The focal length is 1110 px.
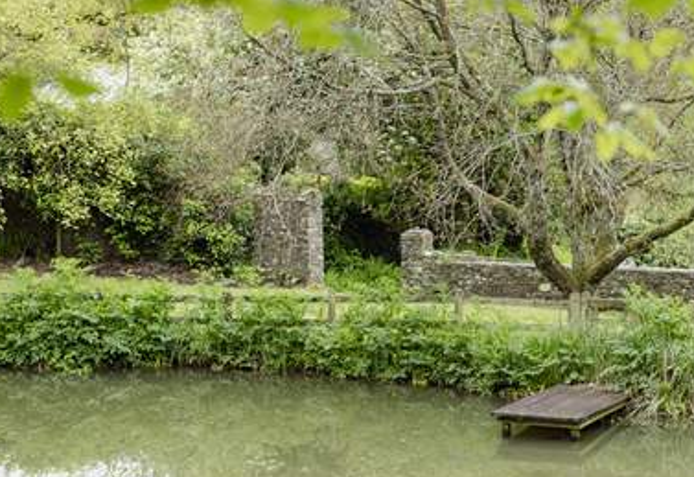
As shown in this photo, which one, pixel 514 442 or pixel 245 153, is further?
pixel 245 153

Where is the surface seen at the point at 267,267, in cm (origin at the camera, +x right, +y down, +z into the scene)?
(-138, 52, 1939)

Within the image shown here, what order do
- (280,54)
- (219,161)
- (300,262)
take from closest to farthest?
(280,54)
(219,161)
(300,262)

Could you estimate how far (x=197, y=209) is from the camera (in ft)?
64.8

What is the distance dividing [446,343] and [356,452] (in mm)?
2740

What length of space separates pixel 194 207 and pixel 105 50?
4411 millimetres

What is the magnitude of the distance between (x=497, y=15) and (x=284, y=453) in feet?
18.3

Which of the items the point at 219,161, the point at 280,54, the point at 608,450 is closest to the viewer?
the point at 608,450

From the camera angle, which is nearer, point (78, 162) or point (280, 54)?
point (280, 54)

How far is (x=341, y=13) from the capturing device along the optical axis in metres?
1.60

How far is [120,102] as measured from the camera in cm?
1860

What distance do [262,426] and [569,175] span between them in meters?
4.44

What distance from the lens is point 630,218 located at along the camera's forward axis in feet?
63.3

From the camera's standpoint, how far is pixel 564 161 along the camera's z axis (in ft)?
43.0

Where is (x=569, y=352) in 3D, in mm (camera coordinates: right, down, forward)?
(2550, 1307, 12650)

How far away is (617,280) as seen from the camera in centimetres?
1714

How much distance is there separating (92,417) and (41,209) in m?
8.68

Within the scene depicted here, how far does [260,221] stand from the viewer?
1969cm

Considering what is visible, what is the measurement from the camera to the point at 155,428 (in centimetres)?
1195

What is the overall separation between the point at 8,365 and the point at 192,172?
6357 millimetres

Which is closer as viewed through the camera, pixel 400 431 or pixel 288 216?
pixel 400 431

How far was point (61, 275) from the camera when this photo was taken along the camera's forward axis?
14847mm

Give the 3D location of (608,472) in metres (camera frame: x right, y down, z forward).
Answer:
(2.41, 2.16, 10.15)
